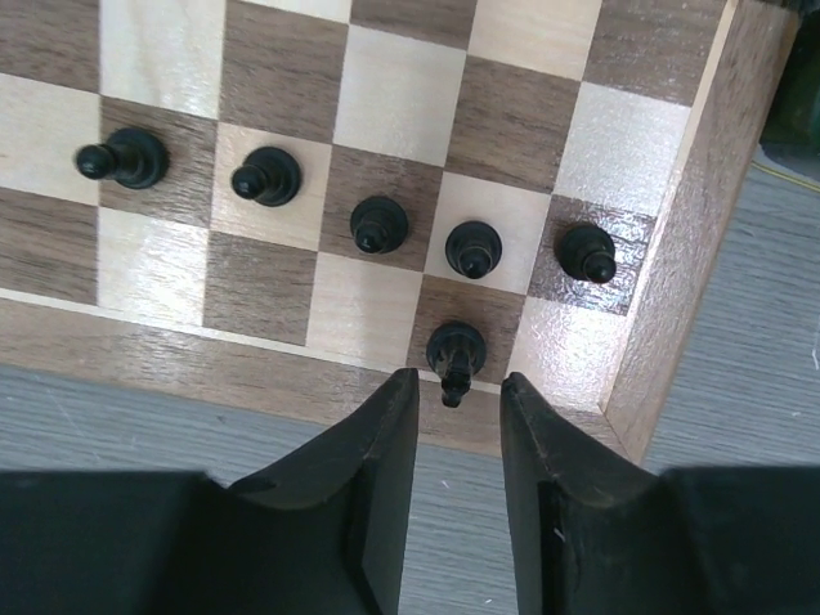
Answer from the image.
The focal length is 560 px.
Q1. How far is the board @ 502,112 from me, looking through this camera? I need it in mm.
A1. 147 mm

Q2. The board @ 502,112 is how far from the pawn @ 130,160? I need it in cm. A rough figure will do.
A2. 10 cm

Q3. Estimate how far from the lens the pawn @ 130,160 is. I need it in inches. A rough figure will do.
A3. 6 in

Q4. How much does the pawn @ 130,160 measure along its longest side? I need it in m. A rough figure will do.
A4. 0.02 m

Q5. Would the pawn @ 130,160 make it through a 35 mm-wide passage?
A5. yes

